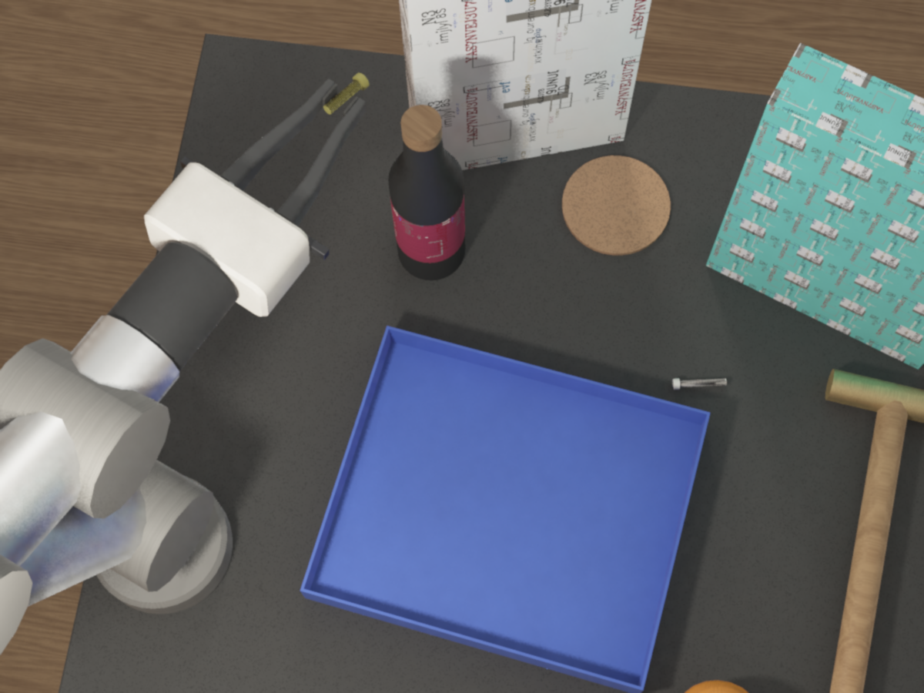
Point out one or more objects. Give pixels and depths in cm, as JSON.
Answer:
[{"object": "bolt", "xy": [697, 383], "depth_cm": 121.4}]

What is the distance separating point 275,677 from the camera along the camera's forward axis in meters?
1.141

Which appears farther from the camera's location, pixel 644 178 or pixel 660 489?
pixel 644 178

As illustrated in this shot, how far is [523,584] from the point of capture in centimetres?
116.1

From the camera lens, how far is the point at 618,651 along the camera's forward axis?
1.142 m

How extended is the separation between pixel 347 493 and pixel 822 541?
0.394 m

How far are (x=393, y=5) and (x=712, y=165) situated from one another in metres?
0.961

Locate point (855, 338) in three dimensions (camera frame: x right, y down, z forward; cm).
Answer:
(33.9, -0.7, 123.1)

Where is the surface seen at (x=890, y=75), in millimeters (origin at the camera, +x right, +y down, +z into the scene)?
(622, -393, 2074)

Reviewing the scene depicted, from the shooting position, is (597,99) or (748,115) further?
(748,115)

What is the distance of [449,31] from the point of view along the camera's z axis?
1072 millimetres

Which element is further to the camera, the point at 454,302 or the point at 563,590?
the point at 454,302

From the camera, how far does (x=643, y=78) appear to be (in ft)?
6.817

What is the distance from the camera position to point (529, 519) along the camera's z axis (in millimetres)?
1179

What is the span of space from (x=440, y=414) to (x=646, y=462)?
0.177 metres

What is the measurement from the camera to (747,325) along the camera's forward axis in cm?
123.8

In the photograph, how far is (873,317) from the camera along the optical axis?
1.181 m

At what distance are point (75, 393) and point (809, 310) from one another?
63.8 centimetres
